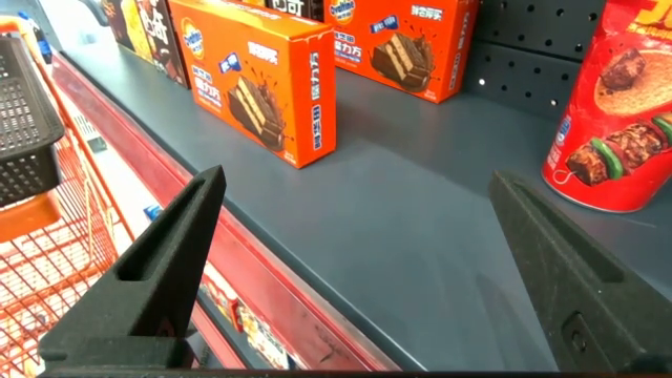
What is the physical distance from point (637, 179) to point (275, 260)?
0.250m

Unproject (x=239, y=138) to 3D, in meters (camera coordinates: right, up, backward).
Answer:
(-0.088, 0.047, -0.318)

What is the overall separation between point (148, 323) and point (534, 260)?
3.87 inches

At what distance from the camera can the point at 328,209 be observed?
252 mm

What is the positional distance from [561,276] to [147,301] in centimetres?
9.5

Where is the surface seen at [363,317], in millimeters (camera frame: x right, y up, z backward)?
(15, -71, -189)

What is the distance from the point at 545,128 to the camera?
1.147 feet

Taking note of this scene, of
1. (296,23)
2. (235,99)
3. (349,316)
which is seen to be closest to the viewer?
(349,316)

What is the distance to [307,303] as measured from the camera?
0.640 feet

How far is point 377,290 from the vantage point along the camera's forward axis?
203 mm

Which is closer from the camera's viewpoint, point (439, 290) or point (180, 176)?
point (439, 290)

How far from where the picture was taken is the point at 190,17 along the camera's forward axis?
11.48 inches

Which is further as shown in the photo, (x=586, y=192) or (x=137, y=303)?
(x=586, y=192)

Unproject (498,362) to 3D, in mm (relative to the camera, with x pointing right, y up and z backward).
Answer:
(82, -88, -174)

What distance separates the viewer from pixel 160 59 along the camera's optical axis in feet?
1.359

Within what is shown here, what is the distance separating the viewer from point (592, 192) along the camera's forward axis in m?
0.255

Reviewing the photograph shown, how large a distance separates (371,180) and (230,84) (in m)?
0.146

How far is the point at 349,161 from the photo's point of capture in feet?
0.974

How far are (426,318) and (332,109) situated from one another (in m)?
0.167

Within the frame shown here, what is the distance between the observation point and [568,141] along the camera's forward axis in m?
0.255

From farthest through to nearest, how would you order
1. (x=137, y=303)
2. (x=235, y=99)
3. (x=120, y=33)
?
(x=120, y=33)
(x=235, y=99)
(x=137, y=303)

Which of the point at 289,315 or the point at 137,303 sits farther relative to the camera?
the point at 289,315

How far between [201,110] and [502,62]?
0.321 meters
